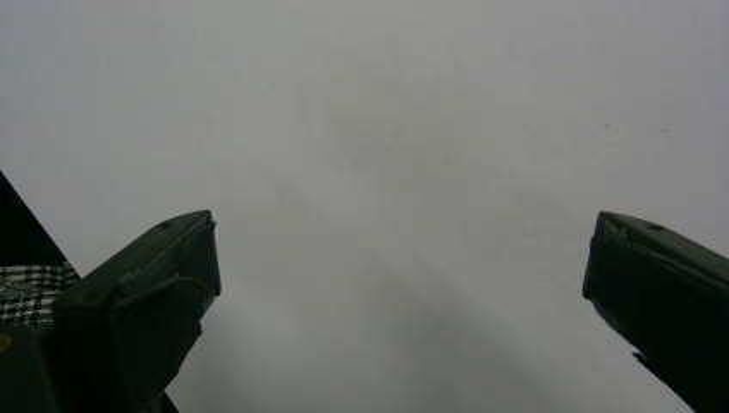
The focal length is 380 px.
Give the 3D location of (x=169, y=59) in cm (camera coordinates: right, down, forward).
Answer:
(-10.1, -7.6, 19.3)

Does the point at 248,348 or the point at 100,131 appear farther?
the point at 100,131

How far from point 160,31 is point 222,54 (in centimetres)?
4.1

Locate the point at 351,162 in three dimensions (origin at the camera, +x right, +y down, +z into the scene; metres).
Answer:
(-0.005, -0.019, 0.167)

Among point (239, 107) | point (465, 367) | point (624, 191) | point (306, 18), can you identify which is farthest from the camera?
point (306, 18)

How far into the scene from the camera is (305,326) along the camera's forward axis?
140 millimetres

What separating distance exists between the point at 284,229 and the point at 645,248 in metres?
0.121

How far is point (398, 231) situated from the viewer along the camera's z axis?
0.504 ft

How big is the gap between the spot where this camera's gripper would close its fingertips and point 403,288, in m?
0.042

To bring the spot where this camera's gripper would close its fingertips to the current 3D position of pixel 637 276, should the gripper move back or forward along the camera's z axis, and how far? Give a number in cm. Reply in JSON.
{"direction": "back", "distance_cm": 4.0}

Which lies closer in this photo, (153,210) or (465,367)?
(465,367)

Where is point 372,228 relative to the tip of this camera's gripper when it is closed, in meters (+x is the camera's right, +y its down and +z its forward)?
(-0.005, 0.002, 0.042)

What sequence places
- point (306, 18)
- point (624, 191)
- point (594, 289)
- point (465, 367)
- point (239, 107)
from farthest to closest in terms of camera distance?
point (306, 18) > point (239, 107) > point (624, 191) > point (465, 367) > point (594, 289)

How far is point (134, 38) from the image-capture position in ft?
0.654

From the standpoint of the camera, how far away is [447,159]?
6.53 inches

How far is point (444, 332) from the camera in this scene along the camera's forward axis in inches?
5.44

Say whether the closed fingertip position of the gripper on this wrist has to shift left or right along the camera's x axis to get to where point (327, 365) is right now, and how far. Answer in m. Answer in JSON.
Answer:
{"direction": "left", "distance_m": 0.022}

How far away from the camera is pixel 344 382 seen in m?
0.133

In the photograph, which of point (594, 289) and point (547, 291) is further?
point (547, 291)

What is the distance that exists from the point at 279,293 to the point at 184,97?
0.110 metres

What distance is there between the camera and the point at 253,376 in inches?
5.28

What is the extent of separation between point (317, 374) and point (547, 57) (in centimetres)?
18.2

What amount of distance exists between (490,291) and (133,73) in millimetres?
200

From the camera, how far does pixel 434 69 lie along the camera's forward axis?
0.611ft

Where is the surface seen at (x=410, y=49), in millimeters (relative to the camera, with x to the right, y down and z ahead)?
(24, -81, 192)

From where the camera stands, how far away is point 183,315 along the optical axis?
0.073 metres

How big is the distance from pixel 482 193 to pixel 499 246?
24 mm
